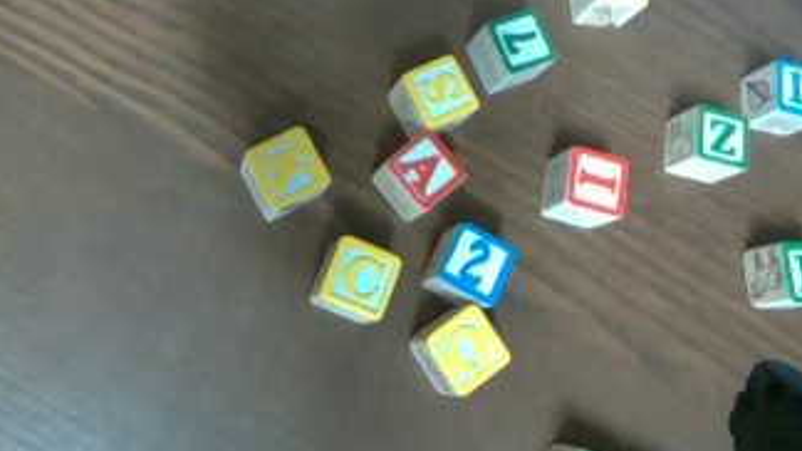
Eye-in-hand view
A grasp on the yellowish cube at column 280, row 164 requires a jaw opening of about 0.033m.
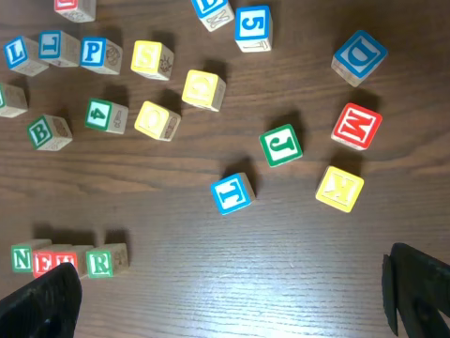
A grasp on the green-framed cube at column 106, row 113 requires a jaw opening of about 0.039m.
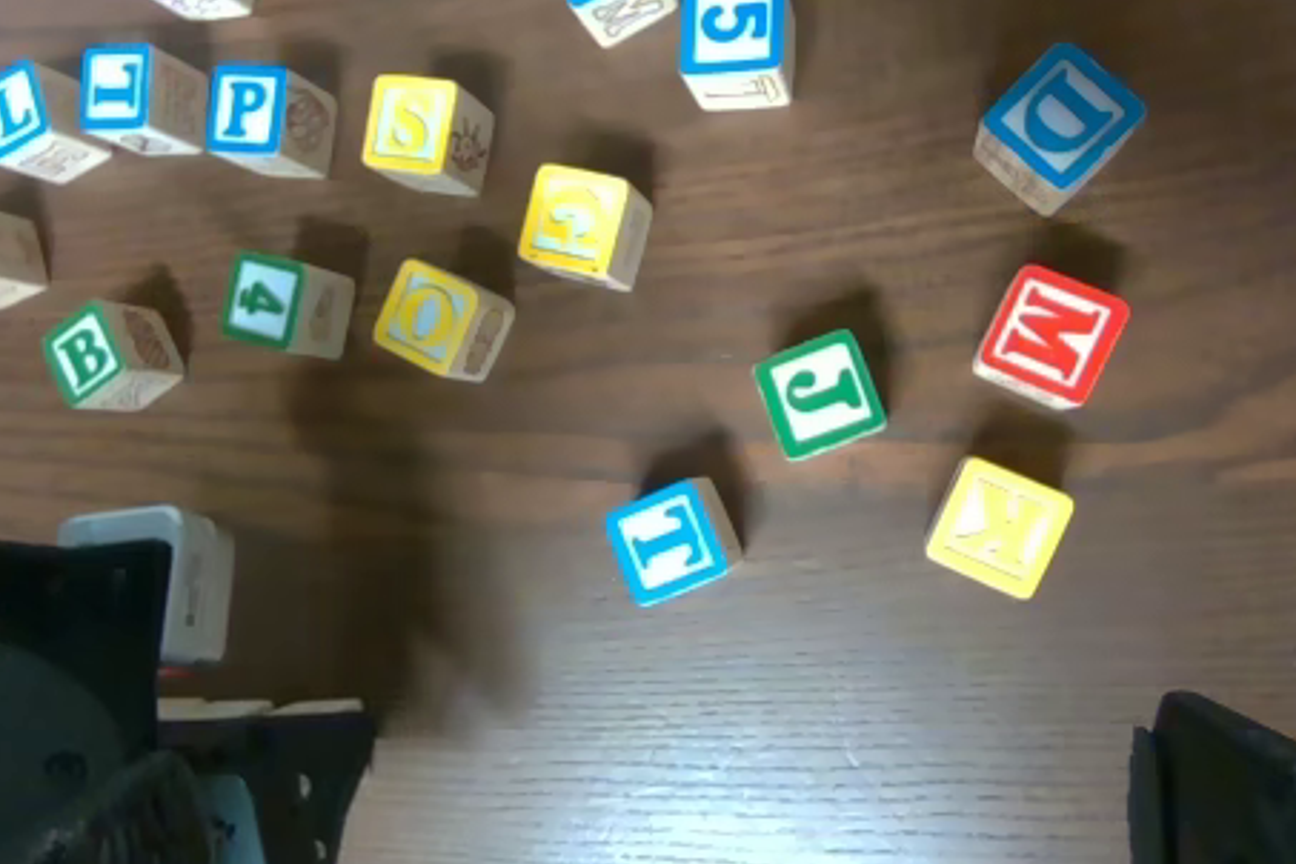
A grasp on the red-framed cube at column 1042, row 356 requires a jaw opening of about 0.030m.
